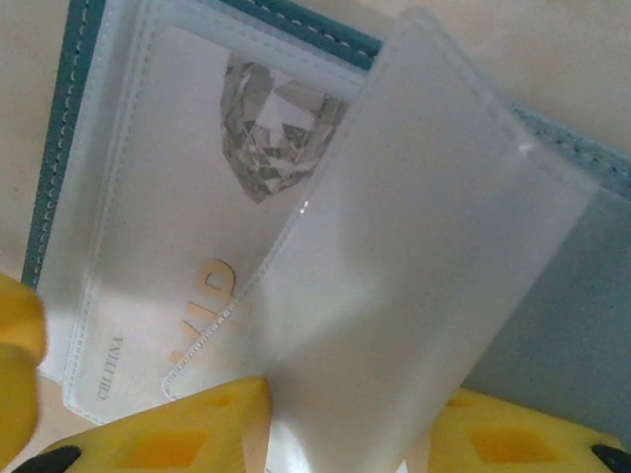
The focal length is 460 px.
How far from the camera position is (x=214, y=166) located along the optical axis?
0.093 metres

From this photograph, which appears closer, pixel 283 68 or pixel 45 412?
pixel 283 68

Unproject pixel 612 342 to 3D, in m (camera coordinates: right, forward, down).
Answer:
(0.052, 0.078, 0.018)

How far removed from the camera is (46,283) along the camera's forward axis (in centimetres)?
11.8

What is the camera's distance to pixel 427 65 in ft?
0.244

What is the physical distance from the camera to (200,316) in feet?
0.330

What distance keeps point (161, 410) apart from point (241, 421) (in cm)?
1.4

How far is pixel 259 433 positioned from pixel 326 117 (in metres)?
0.058

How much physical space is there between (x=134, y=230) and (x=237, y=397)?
45 mm

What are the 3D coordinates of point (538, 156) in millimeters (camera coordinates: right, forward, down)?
(34, 69, -12)

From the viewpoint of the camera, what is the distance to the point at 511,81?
7.3 centimetres

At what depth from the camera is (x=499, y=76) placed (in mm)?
73

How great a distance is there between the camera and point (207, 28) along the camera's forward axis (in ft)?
0.288

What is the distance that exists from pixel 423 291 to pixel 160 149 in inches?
2.40

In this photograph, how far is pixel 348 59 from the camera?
8.0 cm

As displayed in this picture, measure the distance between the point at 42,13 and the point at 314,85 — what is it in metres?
0.063

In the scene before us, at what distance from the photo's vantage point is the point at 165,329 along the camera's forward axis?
105 mm

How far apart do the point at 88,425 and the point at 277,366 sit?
0.069 meters

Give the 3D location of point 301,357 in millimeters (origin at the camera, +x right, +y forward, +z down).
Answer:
(-3, 89, 23)

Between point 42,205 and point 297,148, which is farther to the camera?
point 42,205

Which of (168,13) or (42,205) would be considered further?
(42,205)
